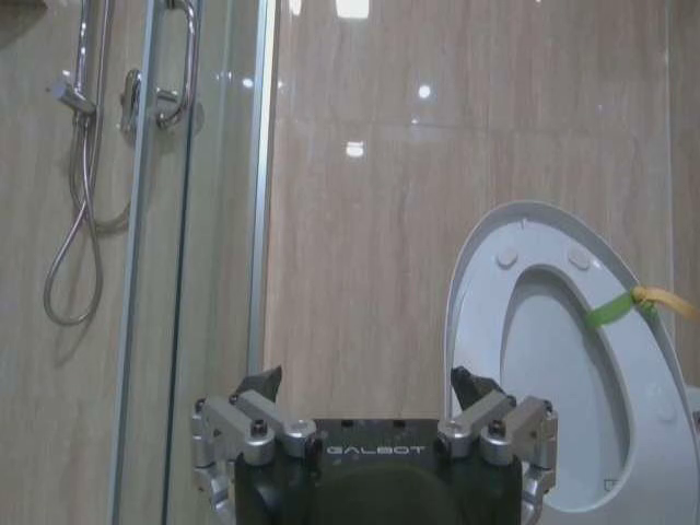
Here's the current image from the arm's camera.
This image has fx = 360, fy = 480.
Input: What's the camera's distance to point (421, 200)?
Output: 0.944 m
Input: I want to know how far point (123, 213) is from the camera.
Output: 0.932 m
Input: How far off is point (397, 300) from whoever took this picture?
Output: 0.932 m
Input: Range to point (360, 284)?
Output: 0.939 m
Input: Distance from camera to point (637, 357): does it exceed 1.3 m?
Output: no
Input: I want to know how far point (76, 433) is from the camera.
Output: 0.890 m
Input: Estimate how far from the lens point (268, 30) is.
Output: 0.963 m
